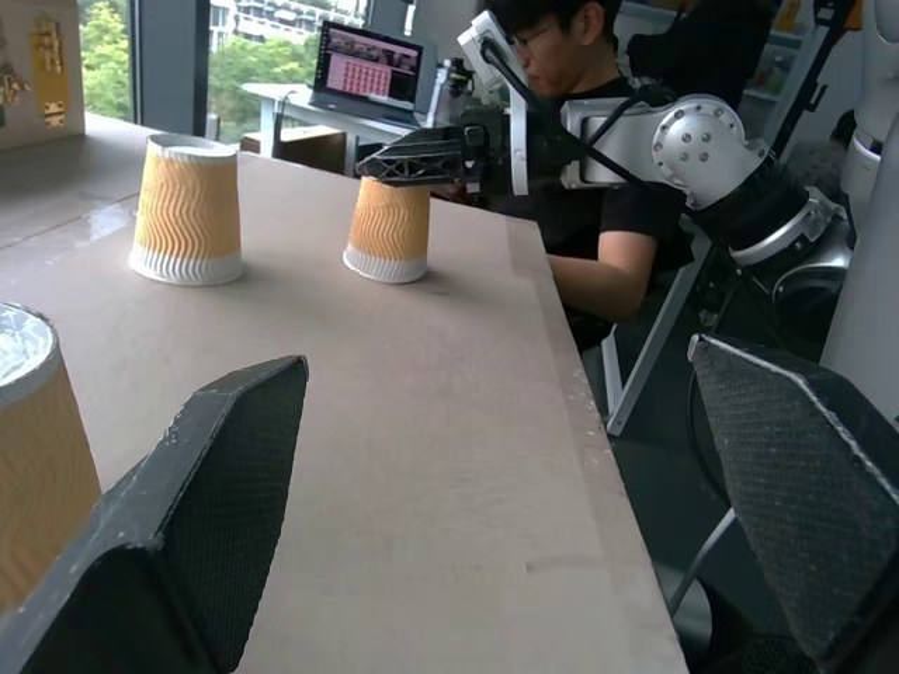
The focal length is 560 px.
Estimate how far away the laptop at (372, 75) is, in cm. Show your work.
True size ≈ 27.1 cm
Edges: (317, 63), (417, 85)
Size in pixels = √((417 − 317)² + (85 − 63)²) = 102 px
Distance = focal length × true size ÷ size in pixels = 560 × 27.1 ÷ 102 = 148.8 cm
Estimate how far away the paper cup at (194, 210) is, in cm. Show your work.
True size ≈ 9.8 cm
Edges: (183, 283), (205, 140)
Size in pixels = √((205 − 183)² + (283 − 140)²) = 145 px
Distance = focal length × true size ÷ size in pixels = 560 × 9.8 ÷ 145 = 37.8 cm
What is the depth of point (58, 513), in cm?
15.5
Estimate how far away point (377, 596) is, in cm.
19.7
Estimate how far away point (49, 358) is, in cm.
14.3
